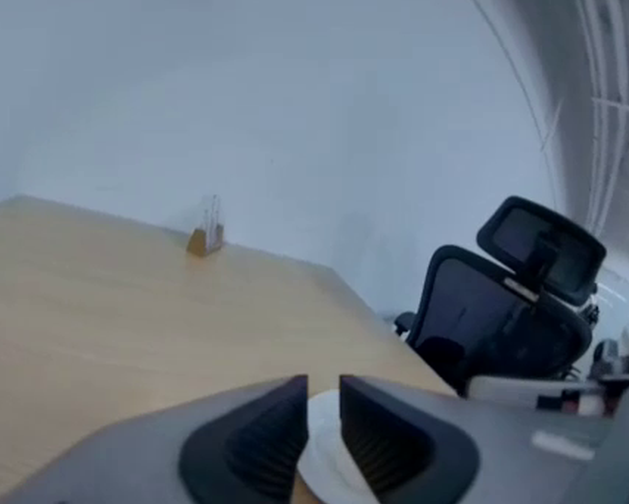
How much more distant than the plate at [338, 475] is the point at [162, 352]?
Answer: The gap is 5.6cm.
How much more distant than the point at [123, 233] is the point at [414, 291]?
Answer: The gap is 62.2cm.
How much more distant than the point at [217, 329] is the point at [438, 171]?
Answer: The gap is 53.8cm.
